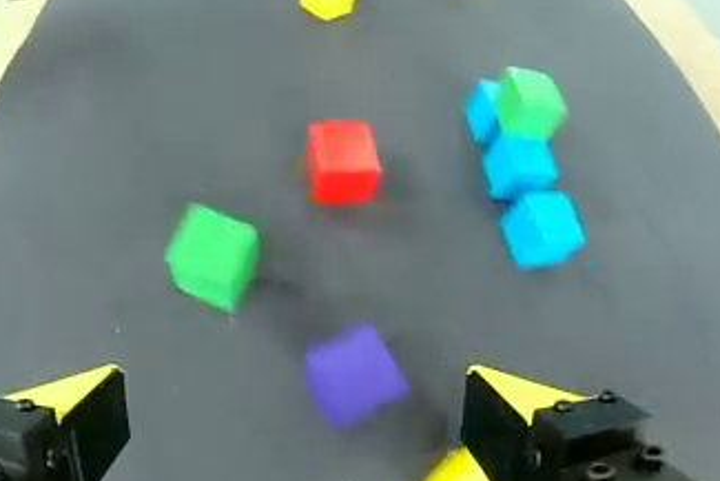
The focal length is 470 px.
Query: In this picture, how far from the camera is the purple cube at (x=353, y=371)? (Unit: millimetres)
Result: 169 mm
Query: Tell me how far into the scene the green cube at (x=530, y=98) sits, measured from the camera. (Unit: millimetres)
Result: 230 mm
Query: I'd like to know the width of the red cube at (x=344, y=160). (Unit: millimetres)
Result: 35 mm
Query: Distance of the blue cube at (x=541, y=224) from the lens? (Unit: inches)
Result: 8.6 in
